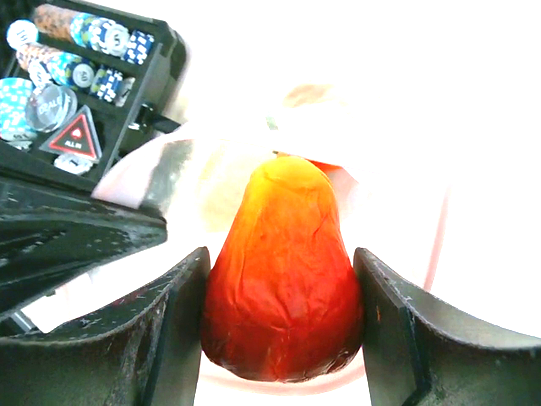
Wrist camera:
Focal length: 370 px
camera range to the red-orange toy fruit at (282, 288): 10.8 cm.
